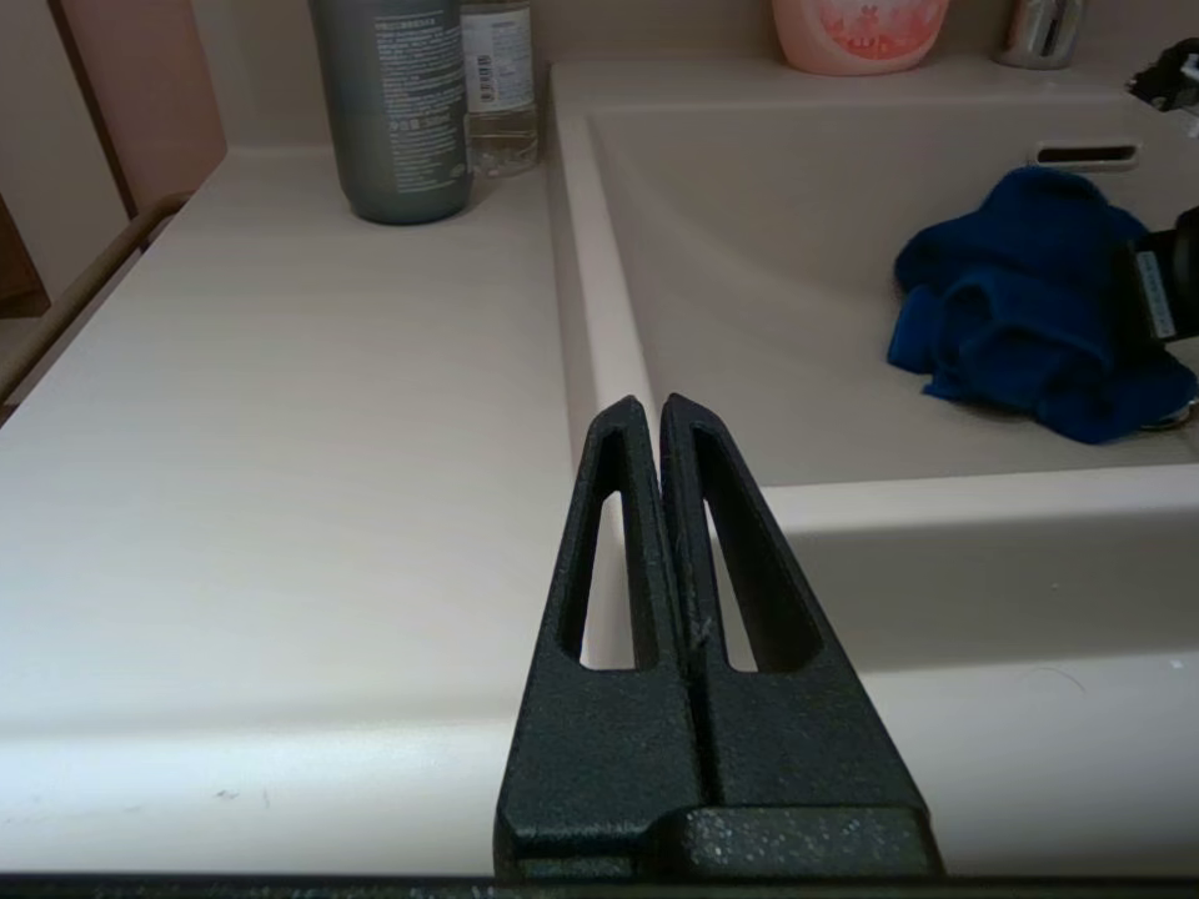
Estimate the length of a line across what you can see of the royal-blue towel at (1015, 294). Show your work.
Actual size: about 13.4 cm
Edges: (983, 201), (1065, 436)
Apparent size = sqrt((1065 - 983)^2 + (436 - 201)^2) = 249 px
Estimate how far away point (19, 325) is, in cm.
64.2
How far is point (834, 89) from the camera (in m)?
0.47
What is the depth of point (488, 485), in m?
0.29
